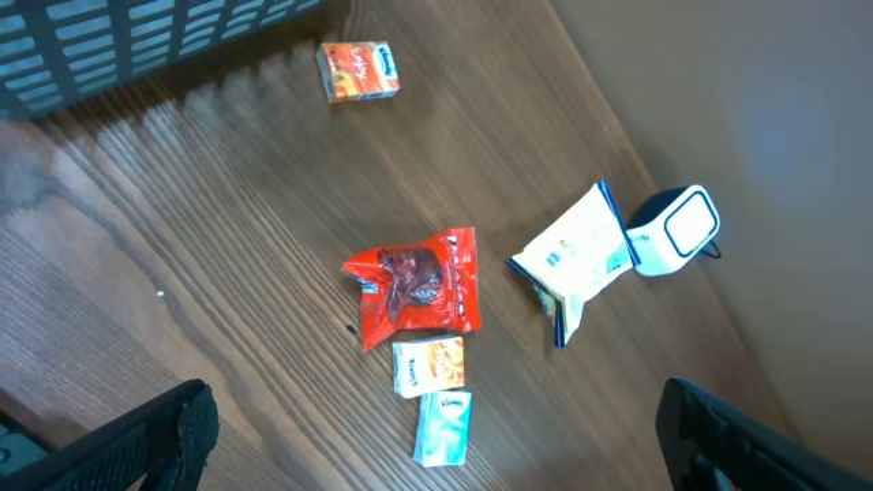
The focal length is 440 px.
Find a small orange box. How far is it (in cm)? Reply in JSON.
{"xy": [356, 63], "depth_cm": 43.6}
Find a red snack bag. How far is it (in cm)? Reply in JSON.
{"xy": [419, 277], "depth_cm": 42.6}
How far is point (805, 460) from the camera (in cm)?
6.1
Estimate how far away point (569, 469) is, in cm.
56.5
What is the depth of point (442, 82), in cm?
52.1
